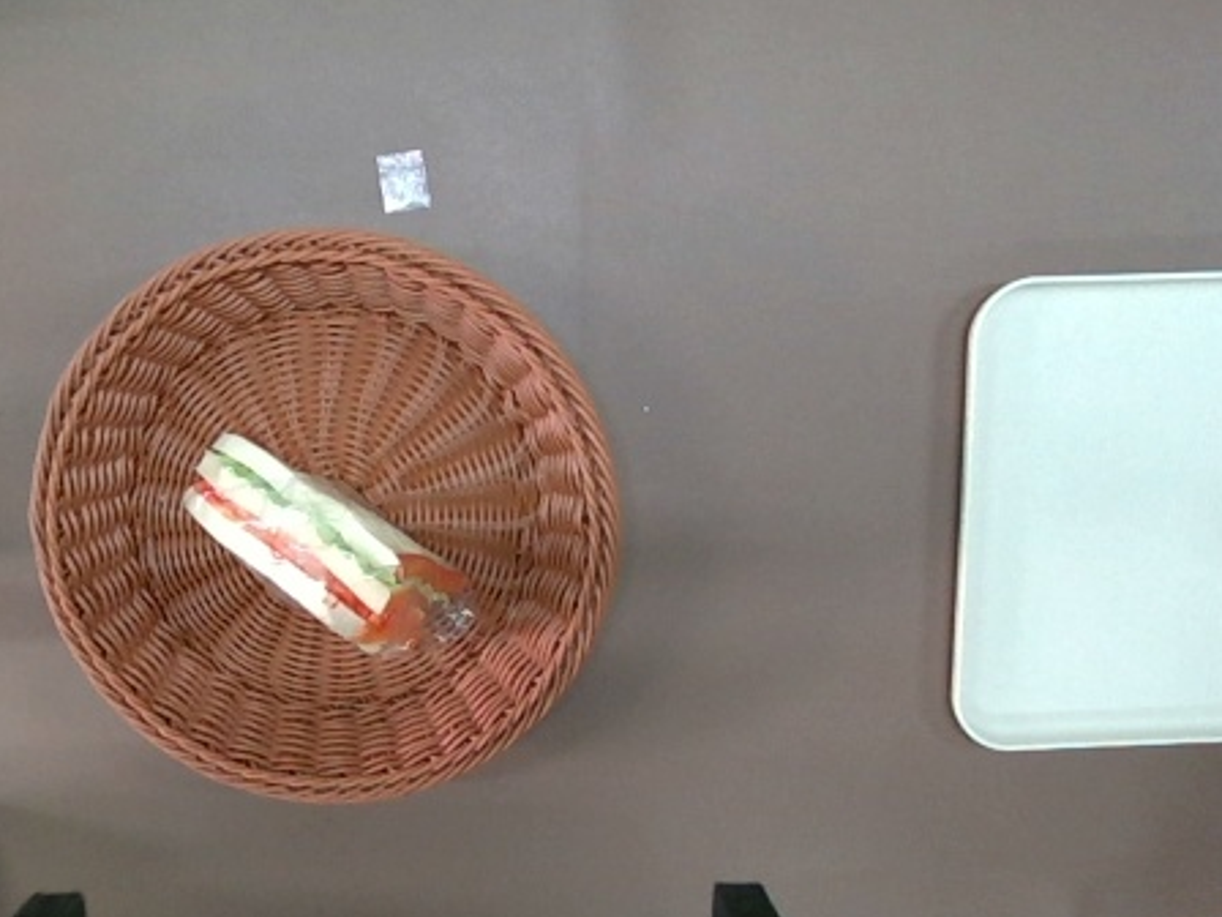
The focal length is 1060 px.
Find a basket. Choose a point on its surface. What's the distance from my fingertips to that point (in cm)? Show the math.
Where the fingertips would meet: pixel (393, 854), depth ≈ 16.3 cm
Basket: pixel (358, 350), depth ≈ 55.5 cm
Forward = object depth - fingertip depth = 55.5 - 16.3 = 39.2 cm
Right of the fingertips ≈ -4.7 cm
Down from the fingertips ≈ -13.9 cm
Straight-line distance = √(forward² + right² + down²) = √(39.2² + (-4.7)² + (-13.9)²) = 41.9 cm
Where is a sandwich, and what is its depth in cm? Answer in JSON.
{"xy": [320, 547], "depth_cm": 49.0}
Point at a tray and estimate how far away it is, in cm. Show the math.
Pixel: (1146, 596)
Opposite edges: (1144, 277), (1144, 743)
Apparent span = 743 - 277 = 466 px
Physical span ≈ 26.3 cm
Distance = focal length × physical span / apparent span = 1060 × 26.3 / 466 = 59.8 cm
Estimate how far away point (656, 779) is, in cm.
61.4
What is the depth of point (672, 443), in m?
0.578
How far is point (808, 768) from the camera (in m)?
0.613
